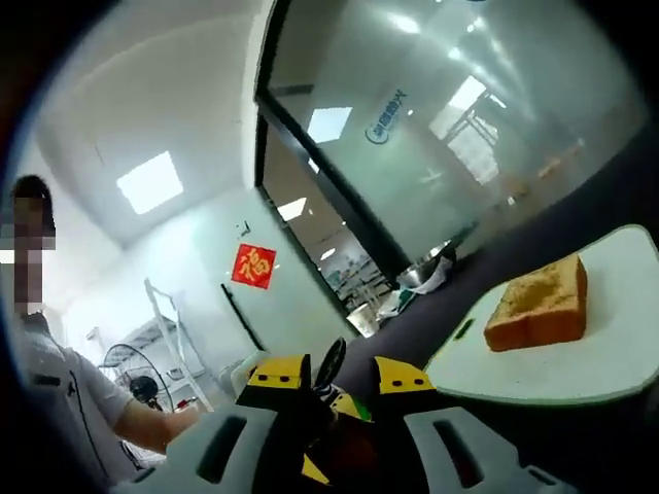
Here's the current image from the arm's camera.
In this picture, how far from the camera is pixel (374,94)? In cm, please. 62.0 centimetres
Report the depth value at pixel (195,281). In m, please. 1.591 metres
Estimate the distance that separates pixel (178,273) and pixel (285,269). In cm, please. 103.7 centimetres
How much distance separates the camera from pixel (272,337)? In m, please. 1.604 metres
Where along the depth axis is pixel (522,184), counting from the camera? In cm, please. 41.1 centimetres
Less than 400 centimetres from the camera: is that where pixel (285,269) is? yes
